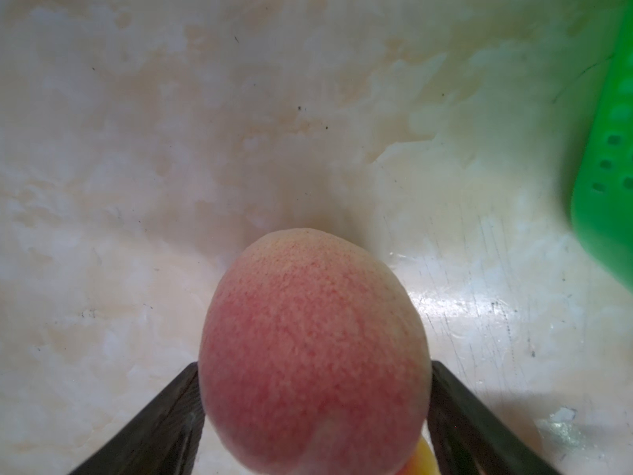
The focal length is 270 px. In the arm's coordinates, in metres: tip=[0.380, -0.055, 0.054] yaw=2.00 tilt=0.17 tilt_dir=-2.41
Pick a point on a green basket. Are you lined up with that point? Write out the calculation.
Green basket: at (621, 193)
Where the gripper would land: (315, 311)
Error right in the picture ≈ 0.096 m
Error up in the picture ≈ 0.061 m
Picture right, in the arm's axes = (cos(yaw), sin(yaw)) = (cos(2.00), sin(2.00)) = (-0.416, 0.909)
Picture up, in the arm's axes = (-sin(yaw), cos(yaw)) = (-0.909, -0.416)
Move = error right × picture right + error up × picture up = 0.096 × (-0.416, 0.909) + 0.061 × (-0.909, -0.416) = (-0.095, 0.062) m
Target = tip + move = (0.380, -0.055) + (-0.095, 0.062) = (0.285, 0.007) m
Length of the move = √((-0.095)² + 0.062²) = 0.113 m
Lined up (within 0.02 m)? 0.113 ≥ 0.02, so no
